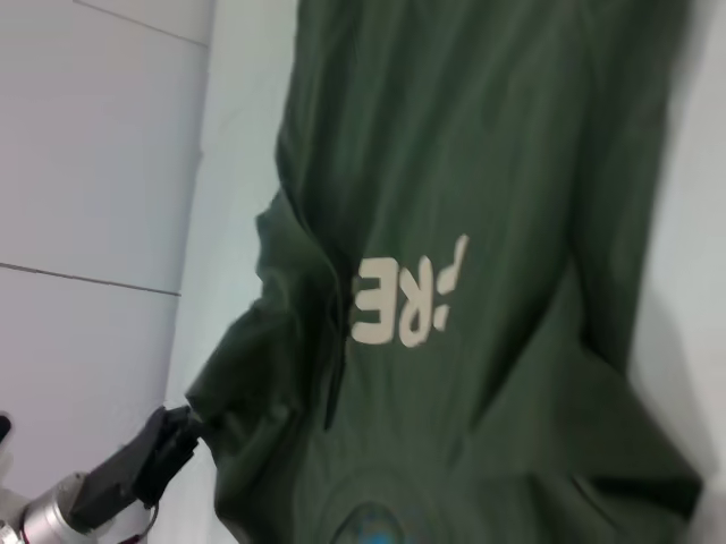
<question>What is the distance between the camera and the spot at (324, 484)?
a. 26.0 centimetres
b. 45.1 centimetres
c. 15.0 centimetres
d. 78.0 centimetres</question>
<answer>b</answer>
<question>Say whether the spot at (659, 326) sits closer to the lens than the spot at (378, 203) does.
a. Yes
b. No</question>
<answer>a</answer>
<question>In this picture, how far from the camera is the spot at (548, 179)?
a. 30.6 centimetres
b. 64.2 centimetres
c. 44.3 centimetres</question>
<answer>a</answer>
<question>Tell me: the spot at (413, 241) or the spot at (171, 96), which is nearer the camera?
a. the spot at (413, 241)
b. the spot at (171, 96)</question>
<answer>a</answer>
